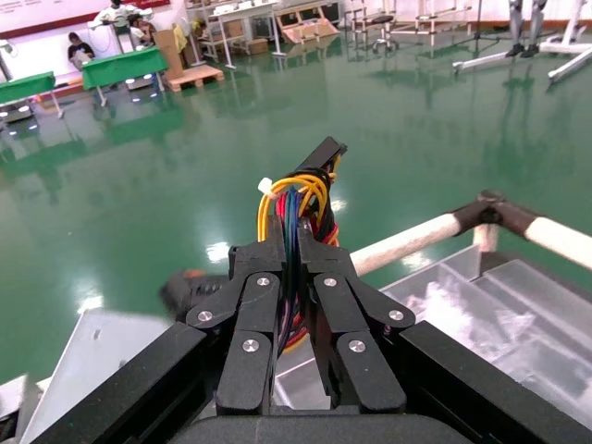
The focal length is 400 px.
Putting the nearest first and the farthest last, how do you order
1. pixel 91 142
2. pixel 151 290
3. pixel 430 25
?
pixel 151 290 → pixel 91 142 → pixel 430 25

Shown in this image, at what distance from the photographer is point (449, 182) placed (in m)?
2.493

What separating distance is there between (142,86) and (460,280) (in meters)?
6.799

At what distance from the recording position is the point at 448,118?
3465 millimetres

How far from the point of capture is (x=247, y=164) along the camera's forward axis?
3.109m

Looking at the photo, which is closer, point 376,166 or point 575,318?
point 575,318

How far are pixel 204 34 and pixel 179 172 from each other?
4.636 metres

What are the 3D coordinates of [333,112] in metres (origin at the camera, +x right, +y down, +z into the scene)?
(0.361, -1.089, 4.055)

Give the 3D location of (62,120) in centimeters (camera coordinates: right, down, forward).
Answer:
(-317.2, -137.8, 521.0)

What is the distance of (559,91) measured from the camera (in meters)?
3.699

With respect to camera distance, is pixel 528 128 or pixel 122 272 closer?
pixel 122 272

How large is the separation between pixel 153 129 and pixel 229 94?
1390mm

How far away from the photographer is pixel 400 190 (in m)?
2.481

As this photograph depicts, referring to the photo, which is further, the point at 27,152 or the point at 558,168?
the point at 27,152

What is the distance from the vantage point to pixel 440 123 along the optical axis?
11.173 ft

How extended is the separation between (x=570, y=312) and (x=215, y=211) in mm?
2200

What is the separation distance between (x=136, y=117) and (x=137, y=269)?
344.1cm

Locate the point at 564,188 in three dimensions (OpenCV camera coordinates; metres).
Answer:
(1.447, -0.183, 2.295)

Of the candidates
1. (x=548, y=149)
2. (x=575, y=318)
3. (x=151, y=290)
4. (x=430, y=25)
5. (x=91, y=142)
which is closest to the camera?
(x=575, y=318)

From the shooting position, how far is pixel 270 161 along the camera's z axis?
3.108 meters

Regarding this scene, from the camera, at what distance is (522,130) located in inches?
120.60

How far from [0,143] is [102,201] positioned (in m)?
2.936

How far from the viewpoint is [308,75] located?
18.477 feet
